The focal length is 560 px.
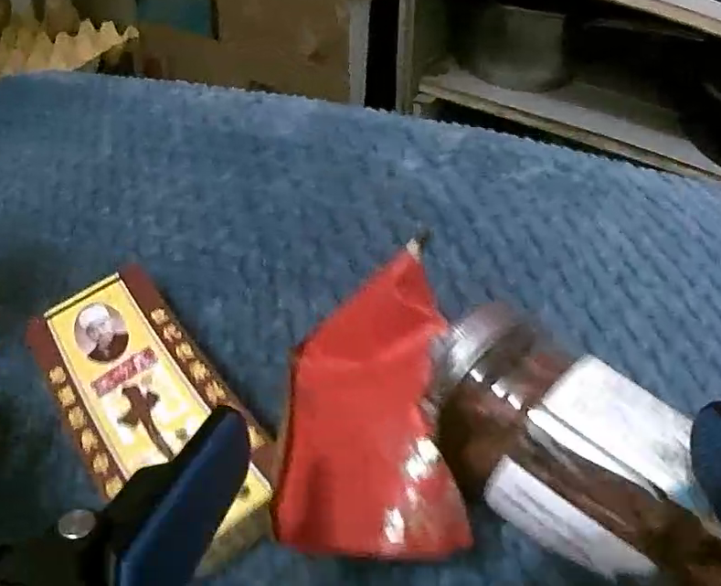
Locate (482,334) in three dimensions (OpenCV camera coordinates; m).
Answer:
(0.035, 0.012, 0.162)

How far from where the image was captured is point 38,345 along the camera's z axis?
197 mm

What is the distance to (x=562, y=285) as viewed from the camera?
23.3cm

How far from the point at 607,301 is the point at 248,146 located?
7.84 inches

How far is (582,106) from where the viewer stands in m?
0.668

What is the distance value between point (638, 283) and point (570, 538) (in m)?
0.140

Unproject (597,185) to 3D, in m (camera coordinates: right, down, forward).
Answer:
(0.125, -0.057, 0.277)

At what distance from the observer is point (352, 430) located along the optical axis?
0.479 feet

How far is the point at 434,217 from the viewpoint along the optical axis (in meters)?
0.259

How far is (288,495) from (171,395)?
0.060 m

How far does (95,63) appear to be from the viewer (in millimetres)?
605

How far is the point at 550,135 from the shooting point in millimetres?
682

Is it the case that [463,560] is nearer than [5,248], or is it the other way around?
[463,560]

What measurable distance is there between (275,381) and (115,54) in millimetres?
608

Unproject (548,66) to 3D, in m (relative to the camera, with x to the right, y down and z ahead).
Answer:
(0.244, -0.302, 0.675)

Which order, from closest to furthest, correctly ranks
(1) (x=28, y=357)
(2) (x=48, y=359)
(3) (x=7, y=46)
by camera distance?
(2) (x=48, y=359), (1) (x=28, y=357), (3) (x=7, y=46)

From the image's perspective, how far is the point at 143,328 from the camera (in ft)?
0.671

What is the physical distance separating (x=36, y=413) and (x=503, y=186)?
24.3cm

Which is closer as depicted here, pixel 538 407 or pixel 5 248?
pixel 538 407

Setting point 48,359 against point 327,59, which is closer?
point 48,359

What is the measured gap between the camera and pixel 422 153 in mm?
288

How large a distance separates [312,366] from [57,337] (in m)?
0.112

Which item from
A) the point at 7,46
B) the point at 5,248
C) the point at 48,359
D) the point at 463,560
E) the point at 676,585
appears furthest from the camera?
the point at 7,46
